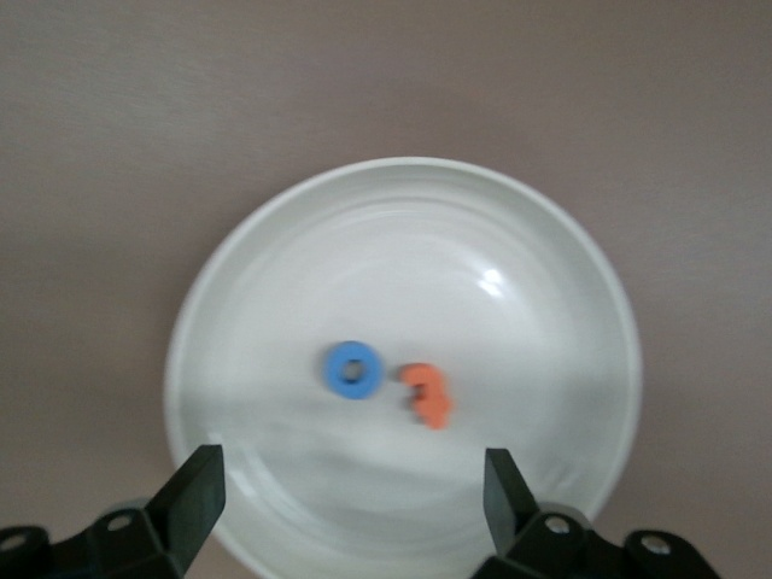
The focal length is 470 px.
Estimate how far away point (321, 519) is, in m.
0.218
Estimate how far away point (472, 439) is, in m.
0.222
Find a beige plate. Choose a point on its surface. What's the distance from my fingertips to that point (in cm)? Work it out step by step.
Where the fingertips would meet: pixel (358, 461), depth ≈ 16.4 cm
Beige plate: pixel (398, 217), depth ≈ 20.3 cm
Ahead = object depth - fingertip depth = 20.3 - 16.4 = 3.9 cm
Right of the fingertips ≈ 1.5 cm
Down from the fingertips ≈ -9.2 cm
Total distance = √(ahead² + right² + down²) = √(3.9² + 1.5² + (-9.2)²) = 10.1 cm
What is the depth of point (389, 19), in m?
0.204
